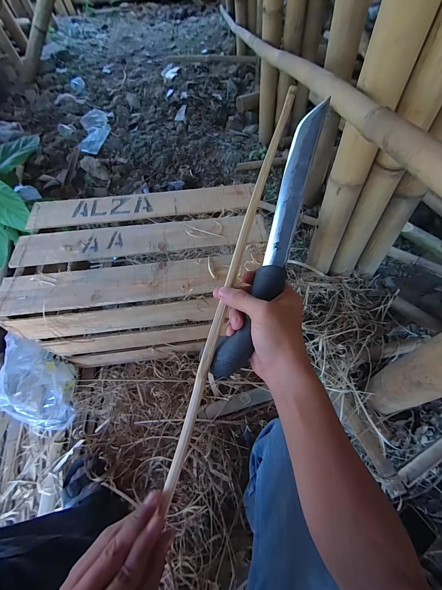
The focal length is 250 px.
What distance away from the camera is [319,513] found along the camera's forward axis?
0.827 ft

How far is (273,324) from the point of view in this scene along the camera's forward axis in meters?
0.243

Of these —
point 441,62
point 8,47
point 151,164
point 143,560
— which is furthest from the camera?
point 8,47

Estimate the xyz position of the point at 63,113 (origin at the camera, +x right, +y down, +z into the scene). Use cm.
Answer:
(-97.7, -113.1, 162.3)

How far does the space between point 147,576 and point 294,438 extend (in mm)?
177

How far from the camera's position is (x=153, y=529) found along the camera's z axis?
23.2 centimetres

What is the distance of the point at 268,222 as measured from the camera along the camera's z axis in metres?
1.139

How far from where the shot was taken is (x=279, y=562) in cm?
28.2

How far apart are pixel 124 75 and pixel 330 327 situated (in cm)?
237.8

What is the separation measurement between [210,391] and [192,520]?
11.24 inches

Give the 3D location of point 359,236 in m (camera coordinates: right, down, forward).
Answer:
(0.423, -0.178, 0.770)

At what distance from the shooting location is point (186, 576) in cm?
55.2

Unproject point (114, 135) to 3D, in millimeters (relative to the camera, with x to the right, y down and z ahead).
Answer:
(-626, -939, 1522)

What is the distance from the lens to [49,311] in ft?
1.702

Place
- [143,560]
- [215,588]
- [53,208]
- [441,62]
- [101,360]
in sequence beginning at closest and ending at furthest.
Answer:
[143,560], [441,62], [215,588], [53,208], [101,360]

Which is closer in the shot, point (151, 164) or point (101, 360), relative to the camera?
point (101, 360)

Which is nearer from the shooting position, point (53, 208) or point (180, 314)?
point (180, 314)

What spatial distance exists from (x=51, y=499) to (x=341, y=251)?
3.463ft

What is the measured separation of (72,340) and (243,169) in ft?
3.748

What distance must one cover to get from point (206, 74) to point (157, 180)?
1169 mm

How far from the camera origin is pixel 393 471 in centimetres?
55.1

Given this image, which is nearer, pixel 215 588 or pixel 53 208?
pixel 215 588

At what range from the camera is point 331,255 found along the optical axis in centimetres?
84.7
